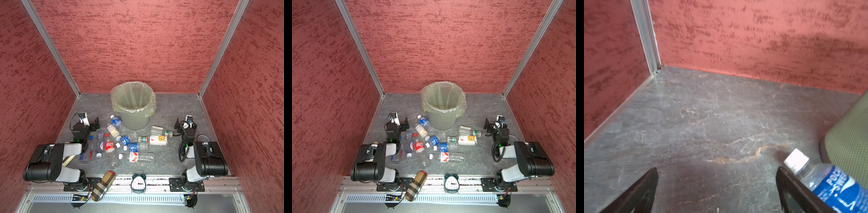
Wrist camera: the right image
Operator: Give me the range from the camera to the surface at (832, 63).
[A] 429 millimeters
[B] 732 millimeters
Robot: [A]
Operator: What's the distance between the blue-labelled bottle at (842, 188) and the surface at (787, 79)?
[A] 381 millimeters
[B] 54 millimeters
[C] 198 millimeters
[D] 103 millimeters
Robot: [A]
Operator: Which one is more in the foreground, the blue-labelled bottle at (842, 188) or the surface at (787, 79)?
[A] the blue-labelled bottle at (842, 188)
[B] the surface at (787, 79)
Robot: [A]
